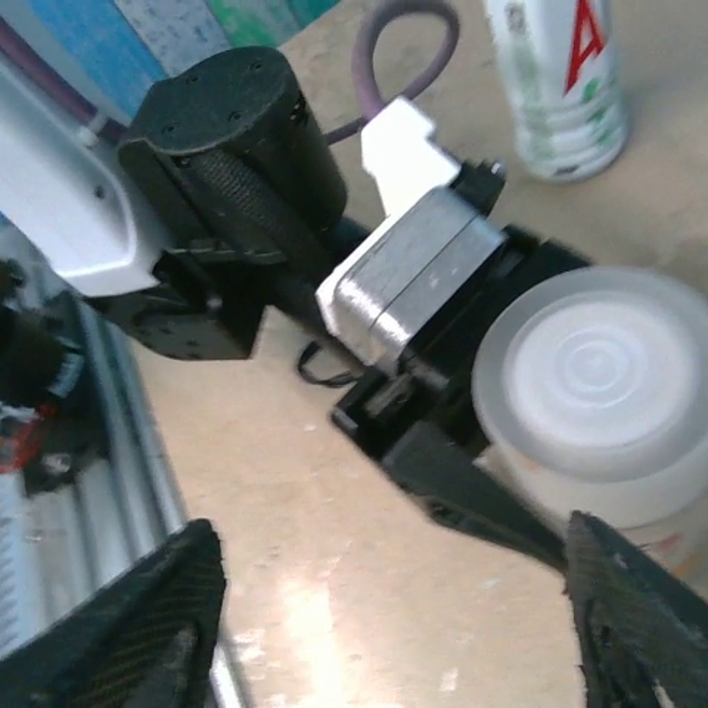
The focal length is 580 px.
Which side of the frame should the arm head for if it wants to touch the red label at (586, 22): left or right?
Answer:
right
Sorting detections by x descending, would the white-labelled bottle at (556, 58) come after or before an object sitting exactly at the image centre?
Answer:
before
